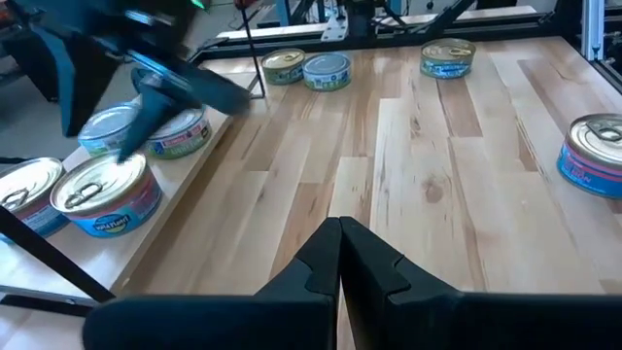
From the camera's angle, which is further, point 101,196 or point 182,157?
point 182,157

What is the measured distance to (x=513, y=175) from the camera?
13.32 inches

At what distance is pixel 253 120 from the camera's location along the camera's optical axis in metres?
0.503

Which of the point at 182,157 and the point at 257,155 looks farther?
the point at 257,155

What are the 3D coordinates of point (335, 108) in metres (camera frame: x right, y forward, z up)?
(0.035, 0.492, 0.109)

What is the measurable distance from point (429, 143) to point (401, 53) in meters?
0.284

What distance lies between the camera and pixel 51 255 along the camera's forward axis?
20.8 centimetres

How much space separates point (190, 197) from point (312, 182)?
0.499 ft

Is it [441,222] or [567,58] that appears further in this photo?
[567,58]

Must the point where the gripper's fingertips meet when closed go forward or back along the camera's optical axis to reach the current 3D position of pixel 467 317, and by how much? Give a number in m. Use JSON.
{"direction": "back", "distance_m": 0.074}

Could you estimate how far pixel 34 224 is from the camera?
0.962 ft

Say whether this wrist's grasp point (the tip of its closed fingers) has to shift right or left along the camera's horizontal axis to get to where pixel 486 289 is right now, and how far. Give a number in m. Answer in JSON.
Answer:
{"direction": "right", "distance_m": 0.130}

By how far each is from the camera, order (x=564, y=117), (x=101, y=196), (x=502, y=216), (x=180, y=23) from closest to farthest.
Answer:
1. (x=180, y=23)
2. (x=101, y=196)
3. (x=502, y=216)
4. (x=564, y=117)

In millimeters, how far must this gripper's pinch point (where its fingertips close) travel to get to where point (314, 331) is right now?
75

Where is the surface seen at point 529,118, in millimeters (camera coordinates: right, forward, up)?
(281, 406, 78)

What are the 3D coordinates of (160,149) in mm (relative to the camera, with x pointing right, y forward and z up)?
(-176, 363, 33)

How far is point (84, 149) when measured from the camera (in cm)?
41.8

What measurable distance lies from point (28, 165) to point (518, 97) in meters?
0.606

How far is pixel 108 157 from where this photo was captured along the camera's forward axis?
0.318 metres

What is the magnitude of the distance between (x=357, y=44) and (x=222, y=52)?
0.311m

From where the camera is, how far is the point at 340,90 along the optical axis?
1.746 ft

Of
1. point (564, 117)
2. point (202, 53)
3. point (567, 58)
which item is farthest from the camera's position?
point (202, 53)

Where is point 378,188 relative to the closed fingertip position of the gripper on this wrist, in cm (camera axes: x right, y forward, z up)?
(6.3, 24.5, 0.8)

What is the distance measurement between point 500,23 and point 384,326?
0.751 m

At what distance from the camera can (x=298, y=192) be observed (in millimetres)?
366

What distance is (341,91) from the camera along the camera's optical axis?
529 mm

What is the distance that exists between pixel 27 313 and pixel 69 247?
76 mm
